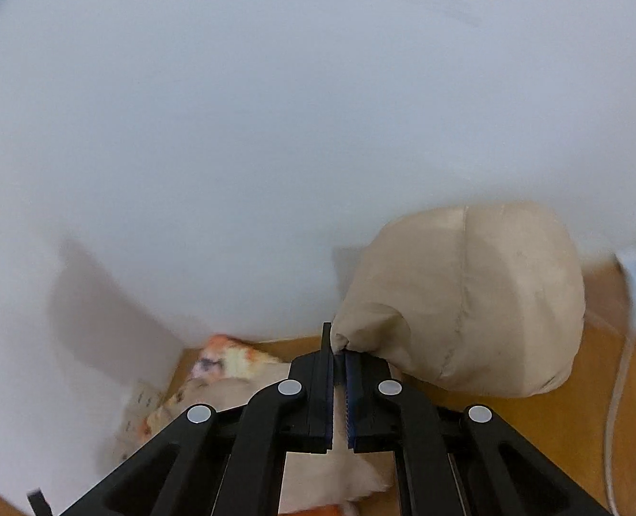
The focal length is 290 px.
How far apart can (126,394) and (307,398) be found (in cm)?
80.1

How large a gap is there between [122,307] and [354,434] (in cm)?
82.4

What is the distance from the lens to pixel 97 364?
1.886 feet

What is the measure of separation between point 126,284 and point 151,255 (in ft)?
0.81

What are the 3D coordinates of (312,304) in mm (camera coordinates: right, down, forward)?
(-8, 60, 377)

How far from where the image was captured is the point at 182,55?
160mm

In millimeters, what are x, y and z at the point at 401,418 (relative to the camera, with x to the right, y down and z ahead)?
(21, 42, 66)

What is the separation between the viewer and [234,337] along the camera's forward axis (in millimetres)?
562

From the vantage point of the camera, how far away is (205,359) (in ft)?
1.77

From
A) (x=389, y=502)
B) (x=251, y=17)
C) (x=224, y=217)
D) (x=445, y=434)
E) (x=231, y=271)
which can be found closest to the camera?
(x=445, y=434)

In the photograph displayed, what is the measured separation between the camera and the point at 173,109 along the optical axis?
199 mm

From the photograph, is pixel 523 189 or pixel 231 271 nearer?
pixel 523 189

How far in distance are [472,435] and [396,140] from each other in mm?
178

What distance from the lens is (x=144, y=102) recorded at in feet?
0.65

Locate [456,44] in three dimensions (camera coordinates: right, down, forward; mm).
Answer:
(75, -122, 120)

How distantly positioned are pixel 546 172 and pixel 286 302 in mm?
332

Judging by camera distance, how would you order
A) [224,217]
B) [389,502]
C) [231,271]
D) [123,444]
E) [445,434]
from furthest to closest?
[123,444], [231,271], [224,217], [389,502], [445,434]

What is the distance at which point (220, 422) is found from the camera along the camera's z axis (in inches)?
2.75

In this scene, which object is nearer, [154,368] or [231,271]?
[231,271]

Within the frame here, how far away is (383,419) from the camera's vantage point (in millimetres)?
70

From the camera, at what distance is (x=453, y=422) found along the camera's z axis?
0.219 feet

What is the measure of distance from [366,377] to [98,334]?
2.658 ft

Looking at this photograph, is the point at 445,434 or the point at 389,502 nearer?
the point at 445,434
